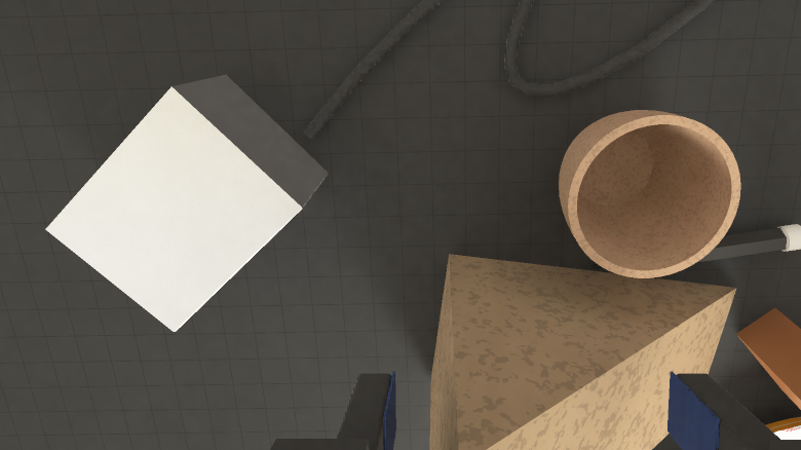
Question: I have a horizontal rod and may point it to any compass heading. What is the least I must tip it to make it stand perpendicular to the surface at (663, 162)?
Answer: 22°

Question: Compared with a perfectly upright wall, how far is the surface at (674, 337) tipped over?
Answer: 47°

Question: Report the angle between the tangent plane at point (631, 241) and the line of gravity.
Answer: 10°

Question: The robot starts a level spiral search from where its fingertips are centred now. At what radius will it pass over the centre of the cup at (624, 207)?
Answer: 72 mm

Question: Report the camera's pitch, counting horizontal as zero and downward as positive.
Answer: 69°

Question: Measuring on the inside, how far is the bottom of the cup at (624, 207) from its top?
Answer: 45 mm

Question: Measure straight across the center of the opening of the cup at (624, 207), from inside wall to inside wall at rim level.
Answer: 52 mm

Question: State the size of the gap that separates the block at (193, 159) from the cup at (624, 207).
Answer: 91 mm

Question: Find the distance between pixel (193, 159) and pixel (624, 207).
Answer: 169 mm

